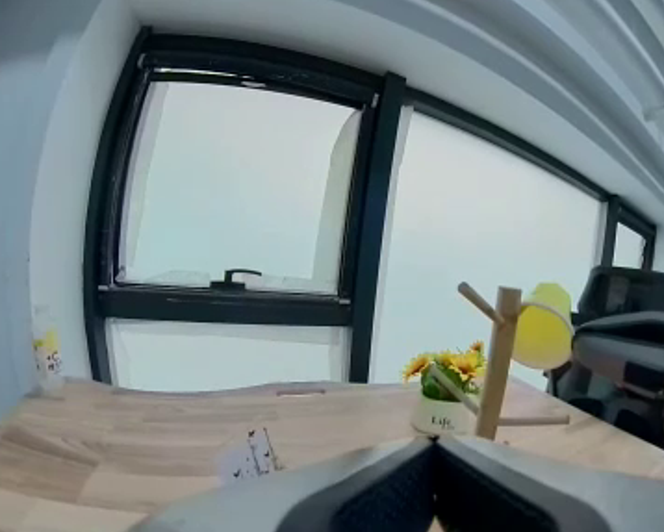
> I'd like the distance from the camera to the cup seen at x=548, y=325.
Close to 183 mm.
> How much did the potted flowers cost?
The photo can't show that.
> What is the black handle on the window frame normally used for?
It is used for opening, closing and latching the window.
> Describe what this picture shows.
A wooden table in front of dark-framed windows holds a small pot of yellow flowers and a wooden peg stand with a yellow cup-like item on it, with a black office chair to the right and part of a gripper at the bottom.
